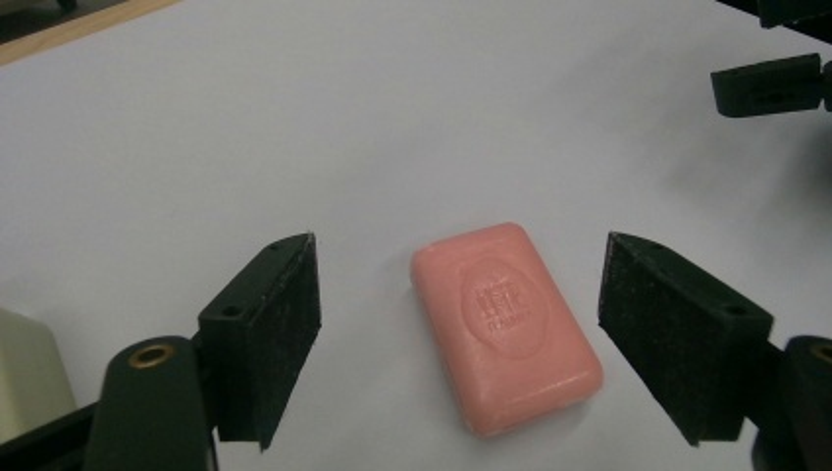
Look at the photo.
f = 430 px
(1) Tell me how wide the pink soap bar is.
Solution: About 5.2 centimetres
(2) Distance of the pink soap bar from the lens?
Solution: About 15.3 centimetres
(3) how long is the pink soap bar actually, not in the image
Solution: About 7.4 centimetres
